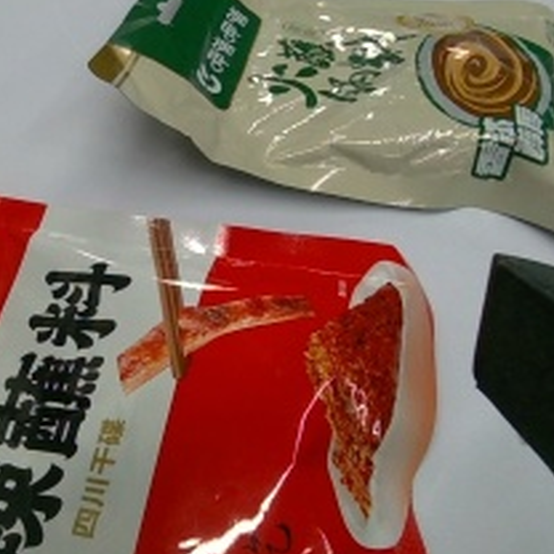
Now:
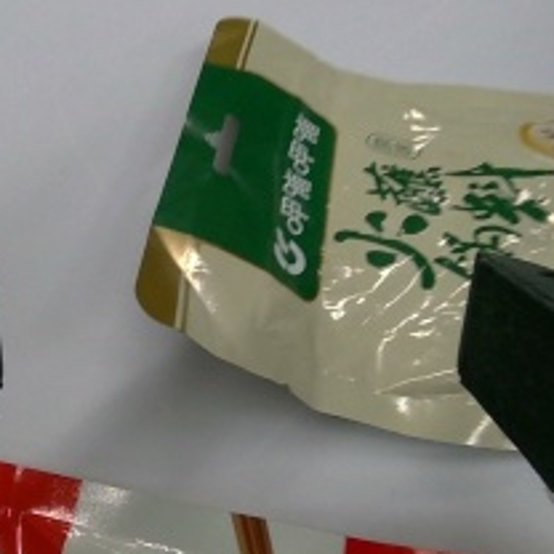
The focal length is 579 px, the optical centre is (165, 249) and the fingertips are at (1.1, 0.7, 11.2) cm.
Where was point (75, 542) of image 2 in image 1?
[38, 238]
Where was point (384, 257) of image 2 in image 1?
[281, 88]
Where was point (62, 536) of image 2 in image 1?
[29, 235]
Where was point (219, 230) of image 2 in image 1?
[155, 50]
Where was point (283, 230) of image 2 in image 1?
[207, 66]
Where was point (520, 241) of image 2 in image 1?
[379, 76]
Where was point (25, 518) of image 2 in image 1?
[2, 225]
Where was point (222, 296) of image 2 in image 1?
[151, 83]
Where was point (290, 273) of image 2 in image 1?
[208, 90]
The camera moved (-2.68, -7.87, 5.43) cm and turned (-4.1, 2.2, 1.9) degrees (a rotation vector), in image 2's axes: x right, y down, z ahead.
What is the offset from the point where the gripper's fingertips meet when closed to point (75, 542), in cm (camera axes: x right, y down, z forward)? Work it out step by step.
In image 1: (38, 238)
Lens distortion: small
Without the rotation = (38, 238) rotated by (4.1, -2.2, -1.9) degrees = (13, 201)
Parallax in y = 201 - 542 = -341 px
Pixels from centre = 201 - 249 = -48 px
Depth = (focal length × move down - pixels from centre × move ahead) / parallax = (579 × (-7.87) - (-48) × 5.43) / (-341) = (-4556.73 - (-260.64)) / (-341) = -4296.09 / (-341) = 12.6 cm
Right of the camera = (x - centre x) × depth / focal length = (75 - 165) × 12.6 / 579 = -2.0 cm
Down from the camera = (y - centre y) × depth / focal length = (542 - 249) × 12.6 / 579 = 6.4 cm
Offset = (right, down, depth) - fingertips = (-2.0, 6.4, 12.6) - (1.1, 0.7, 11.2) = (-3.1, 5.7, 1.4) cm
Between the fingers? no
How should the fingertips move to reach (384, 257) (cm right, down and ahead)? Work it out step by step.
In image 1: (281, 88)
Lens distortion: small
Without the rotation = (281, 88) rotated by (4.1, -2.2, -1.9) degrees = (254, 40)
Parallax in y = 40 - 257 = -217 px
Pixels from centre = 40 - 249 = -209 px
Depth = (focal length × move down - pixels from centre × move ahead) / parallax = (579 × (-7.87) - (-209) × 5.43) / (-217) = (-4556.73 - (-1134.87)) / (-217) = -3421.86 / (-217) = 15.8 cm
Right of the camera = (x - centre x) × depth / focal length = (384 - 165) × 15.8 / 579 = 6.0 cm
Down from the camera = (y - centre y) × depth / focal length = (257 - 249) × 15.8 / 579 = 0.2 cm
Offset = (right, down, depth) - fingertips = (6.0, 0.2, 15.8) - (1.1, 0.7, 11.2) = (4.9, -0.5, 4.6) cm
Between the fingers? no
